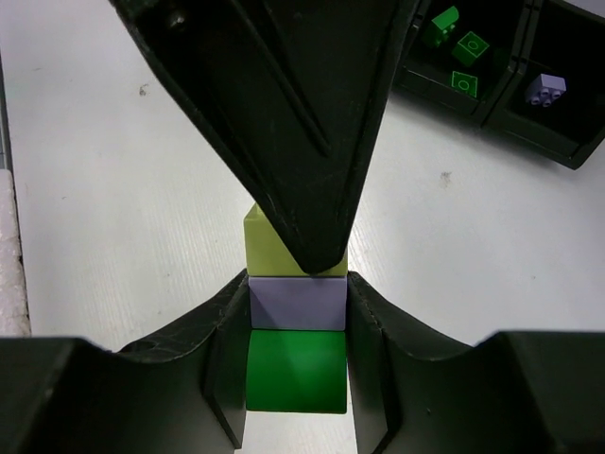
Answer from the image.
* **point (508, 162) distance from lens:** 44 centimeters
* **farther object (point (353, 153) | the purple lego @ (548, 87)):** the purple lego @ (548, 87)
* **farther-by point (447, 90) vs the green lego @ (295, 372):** 29 centimeters
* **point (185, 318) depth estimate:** 10 centimeters
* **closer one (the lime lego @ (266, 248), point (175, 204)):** the lime lego @ (266, 248)
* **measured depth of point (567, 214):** 43 centimeters
